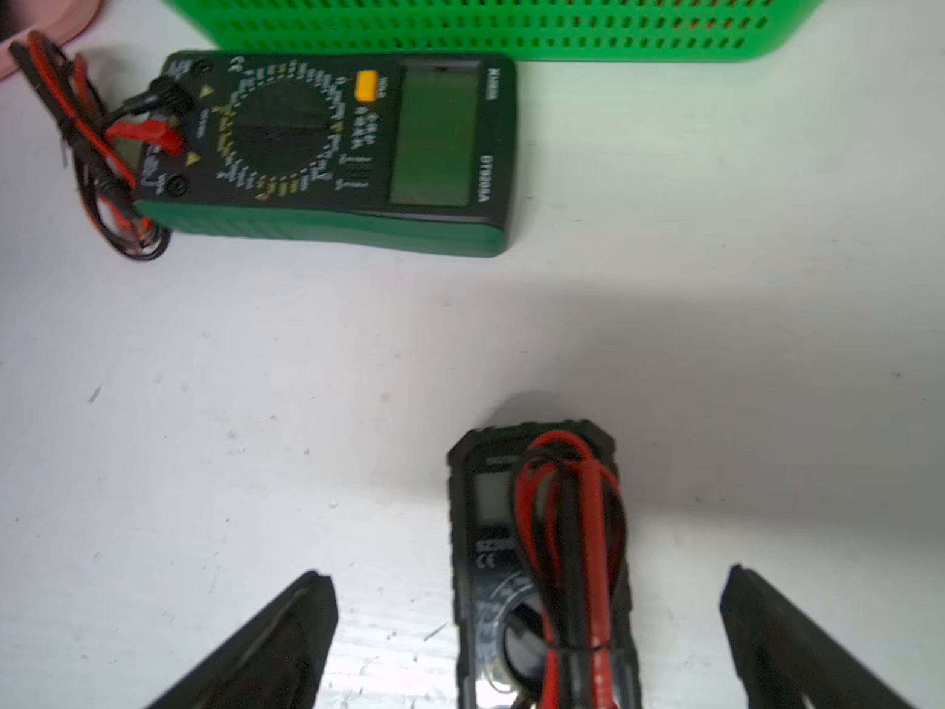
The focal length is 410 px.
Is the measured width of the green multimeter below 130 mm? yes
When the green multimeter is moved to the green basket located at column 525, row 28, does it go right or left in the photo? right
Answer down or up: on screen, which way is the green multimeter from the green basket located at column 525, row 28? down
